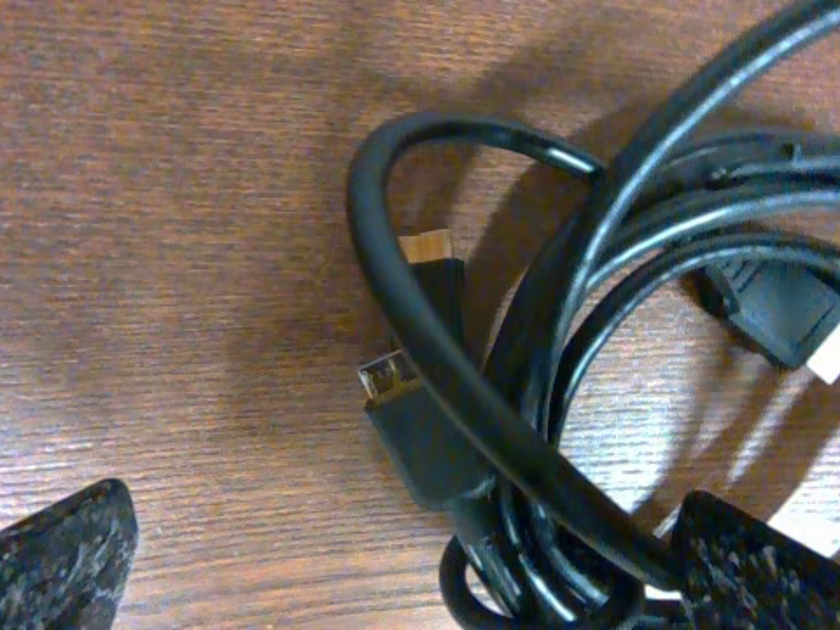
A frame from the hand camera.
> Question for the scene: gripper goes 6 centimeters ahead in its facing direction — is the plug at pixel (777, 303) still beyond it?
No.
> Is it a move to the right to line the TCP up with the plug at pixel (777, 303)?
Yes.
